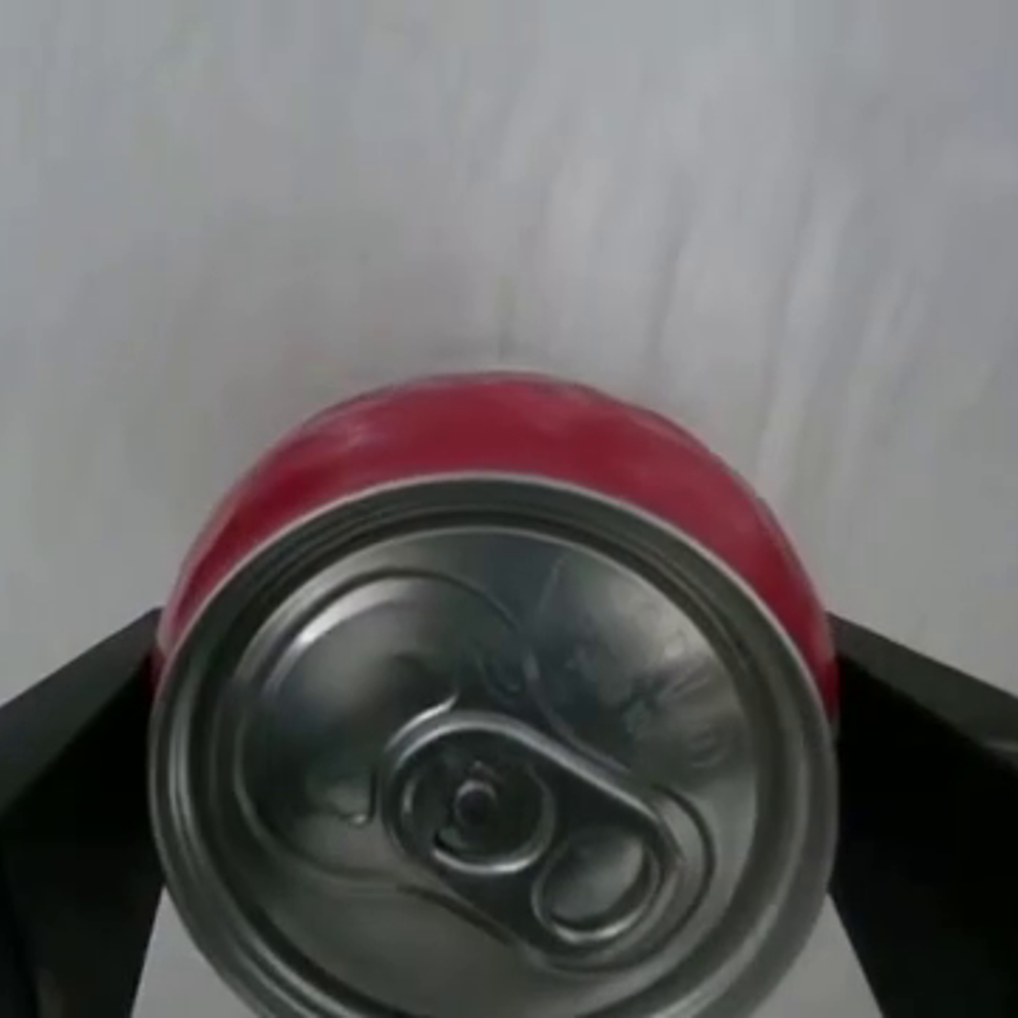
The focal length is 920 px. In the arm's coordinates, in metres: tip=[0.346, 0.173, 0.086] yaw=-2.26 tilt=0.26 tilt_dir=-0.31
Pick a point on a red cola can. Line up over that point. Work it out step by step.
Red cola can: pixel (490, 747)
Spot straight below the gripper: (471, 663)
Gap right in the picture: about 0.002 m
Gap up in the picture: about 0.003 m
Picture right, in the arm's axes = (cos(yaw), sin(yaw)) = (cos(-2.26), sin(-2.26)) = (-0.636, -0.772)
Picture up, in the arm's axes = (-sin(yaw), cos(yaw)) = (0.772, -0.636)
Move = gap right * picture right + gap up * picture up = 0.002 * (-0.636, -0.772) + 0.003 * (0.772, -0.636) = (0.001, -0.003) m
Target = tip + move = (0.346, 0.173) + (0.001, -0.003) = (0.347, 0.170) m
Distance to move = sqrt(0.001^2 + (-0.003)^2) = 0.003 m
Lined up already (within 0.02 m)? 0.003 < 0.02, so yes
